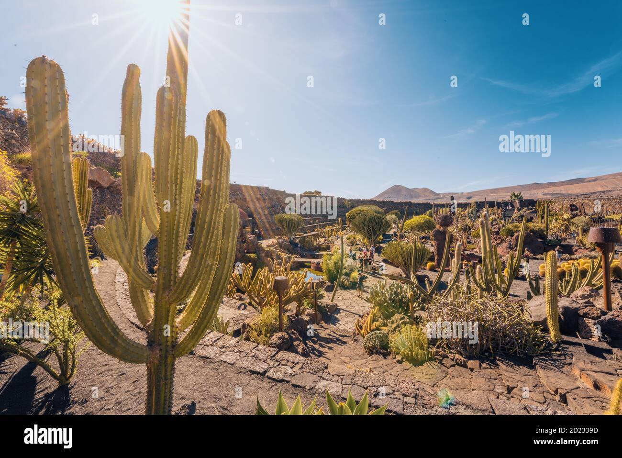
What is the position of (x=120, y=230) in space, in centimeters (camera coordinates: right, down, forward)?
(-139, 1, 180)

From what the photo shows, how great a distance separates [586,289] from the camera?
18.6ft

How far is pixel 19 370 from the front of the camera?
11.4 feet

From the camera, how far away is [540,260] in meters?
11.1

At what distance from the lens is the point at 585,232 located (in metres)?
13.4

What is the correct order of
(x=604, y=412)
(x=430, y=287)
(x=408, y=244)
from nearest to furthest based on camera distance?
(x=604, y=412) → (x=430, y=287) → (x=408, y=244)

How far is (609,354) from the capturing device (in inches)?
141

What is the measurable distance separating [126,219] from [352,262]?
33.6ft

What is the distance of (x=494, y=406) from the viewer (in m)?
2.69

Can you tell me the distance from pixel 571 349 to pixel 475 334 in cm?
138

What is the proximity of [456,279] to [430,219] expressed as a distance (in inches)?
450

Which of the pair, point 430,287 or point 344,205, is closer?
point 430,287

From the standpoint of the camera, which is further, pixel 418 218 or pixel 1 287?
pixel 418 218

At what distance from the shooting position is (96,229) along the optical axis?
1.79m

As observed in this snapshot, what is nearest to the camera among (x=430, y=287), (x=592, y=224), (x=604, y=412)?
(x=604, y=412)

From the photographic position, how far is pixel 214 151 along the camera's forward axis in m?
2.12

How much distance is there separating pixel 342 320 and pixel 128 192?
5.83 metres

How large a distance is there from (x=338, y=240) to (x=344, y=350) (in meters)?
13.7

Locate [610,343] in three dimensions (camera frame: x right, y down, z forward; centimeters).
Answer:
(466, 178, 383)

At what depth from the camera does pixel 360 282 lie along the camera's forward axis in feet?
27.5

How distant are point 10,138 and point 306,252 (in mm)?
15360

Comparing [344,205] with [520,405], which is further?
[344,205]

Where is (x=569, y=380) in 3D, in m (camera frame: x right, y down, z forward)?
(3.33, 1.96, 3.18)
